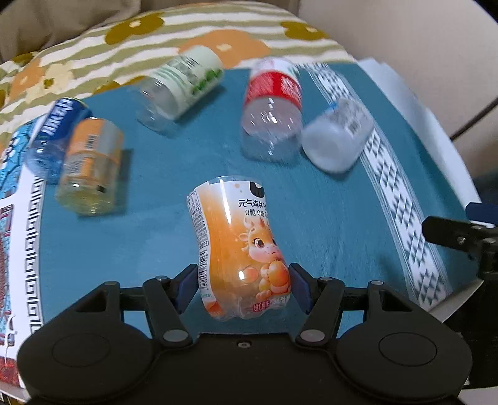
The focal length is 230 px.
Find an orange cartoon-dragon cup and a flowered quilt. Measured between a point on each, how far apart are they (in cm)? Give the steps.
Orange cartoon-dragon cup: at (244, 280), depth ≈ 12.0 cm
Flowered quilt: at (106, 58), depth ≈ 57.0 cm
Difference in the image plane ≈ 76.8 cm
Depth difference = 57.0 − 12.0 = 45.0 cm
Straight-line distance = √(difference in the image plane² + depth difference²) = √(76.8² + 45.0²) = 89.0 cm
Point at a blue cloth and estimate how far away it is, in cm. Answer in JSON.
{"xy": [329, 224], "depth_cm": 21.7}
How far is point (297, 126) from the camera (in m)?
0.21
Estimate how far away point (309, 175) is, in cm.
23.5
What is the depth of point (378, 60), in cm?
65.9
